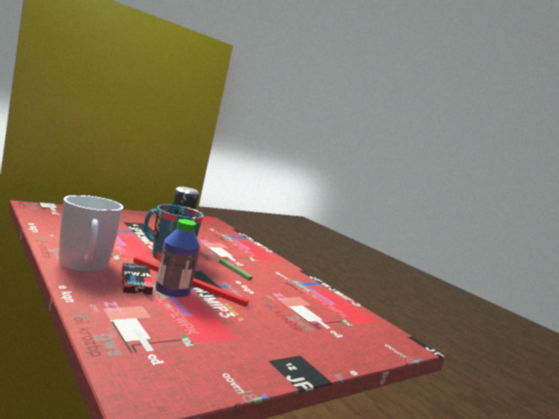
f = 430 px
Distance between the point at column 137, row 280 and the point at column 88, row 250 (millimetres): 92
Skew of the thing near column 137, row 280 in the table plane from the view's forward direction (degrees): 23
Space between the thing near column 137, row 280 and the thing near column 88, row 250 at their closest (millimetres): 23
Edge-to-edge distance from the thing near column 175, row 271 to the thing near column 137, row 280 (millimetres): 8
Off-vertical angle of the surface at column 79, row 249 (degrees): 5
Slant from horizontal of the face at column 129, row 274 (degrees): 0
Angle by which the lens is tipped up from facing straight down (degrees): 81
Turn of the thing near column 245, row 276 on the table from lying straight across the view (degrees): 45
